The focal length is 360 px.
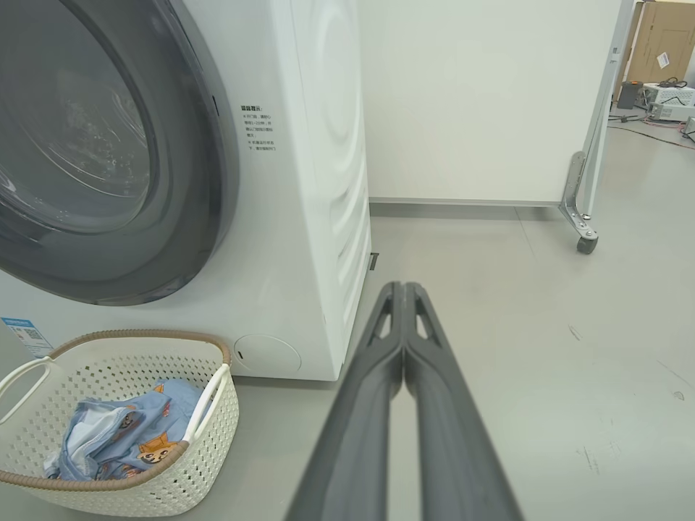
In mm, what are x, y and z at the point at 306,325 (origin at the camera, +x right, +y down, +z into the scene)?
(-58, 92, 522)

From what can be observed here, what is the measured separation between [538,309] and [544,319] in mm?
32

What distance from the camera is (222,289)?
1.651 feet

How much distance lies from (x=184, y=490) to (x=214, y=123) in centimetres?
42.1

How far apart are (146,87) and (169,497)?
446 millimetres

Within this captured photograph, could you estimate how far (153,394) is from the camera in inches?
20.95

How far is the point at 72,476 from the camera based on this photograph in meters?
0.452

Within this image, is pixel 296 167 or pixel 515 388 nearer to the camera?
pixel 296 167

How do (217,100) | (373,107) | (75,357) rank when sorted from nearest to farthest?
(217,100) → (75,357) → (373,107)

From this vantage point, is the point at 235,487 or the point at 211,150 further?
the point at 235,487

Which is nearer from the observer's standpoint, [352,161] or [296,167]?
[296,167]

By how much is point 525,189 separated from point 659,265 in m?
0.387

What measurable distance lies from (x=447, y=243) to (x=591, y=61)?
560mm

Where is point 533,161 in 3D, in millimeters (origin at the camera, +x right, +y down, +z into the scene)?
(507, -271, 919)

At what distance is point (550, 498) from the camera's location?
43.3 centimetres

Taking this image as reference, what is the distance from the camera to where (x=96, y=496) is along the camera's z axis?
40.6 centimetres

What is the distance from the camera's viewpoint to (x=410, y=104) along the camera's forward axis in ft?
2.920

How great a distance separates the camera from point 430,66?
2.740 feet

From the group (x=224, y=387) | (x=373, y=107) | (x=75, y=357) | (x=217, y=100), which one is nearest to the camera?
(x=217, y=100)

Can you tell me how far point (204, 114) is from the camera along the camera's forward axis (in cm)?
34.7

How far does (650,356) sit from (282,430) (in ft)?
2.167

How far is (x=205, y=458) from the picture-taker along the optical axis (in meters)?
0.460

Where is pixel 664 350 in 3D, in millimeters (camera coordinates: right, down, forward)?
(594, 170, 596)
